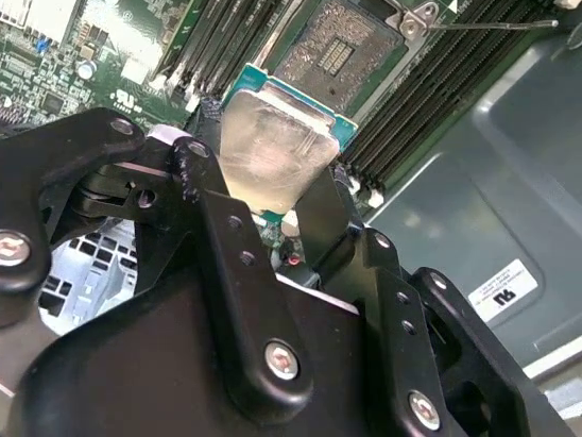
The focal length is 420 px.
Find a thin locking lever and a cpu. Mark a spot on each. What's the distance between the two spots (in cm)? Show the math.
Thin locking lever: pixel (497, 24), depth ≈ 22.2 cm
Cpu: pixel (276, 145), depth ≈ 14.4 cm
Offset in the image plane ≈ 14.3 cm
Depth offset = 22.2 − 14.4 = 7.8 cm
Total distance = √(offset in the image plane² + depth offset²) = √(14.3² + 7.8²) = 16.3 cm
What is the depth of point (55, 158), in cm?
8.3
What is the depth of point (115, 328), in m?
0.06
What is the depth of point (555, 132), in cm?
20.3
